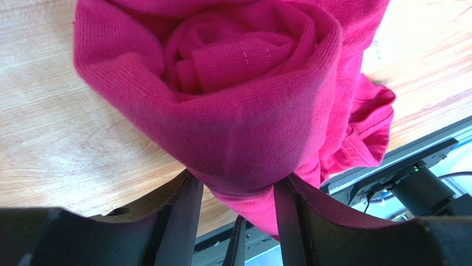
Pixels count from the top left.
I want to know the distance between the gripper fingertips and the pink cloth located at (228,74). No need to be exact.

3 inches

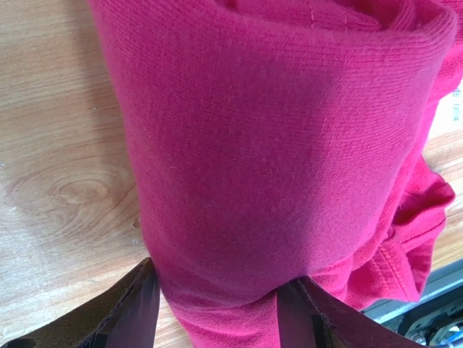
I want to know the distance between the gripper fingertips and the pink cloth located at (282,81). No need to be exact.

3 inches

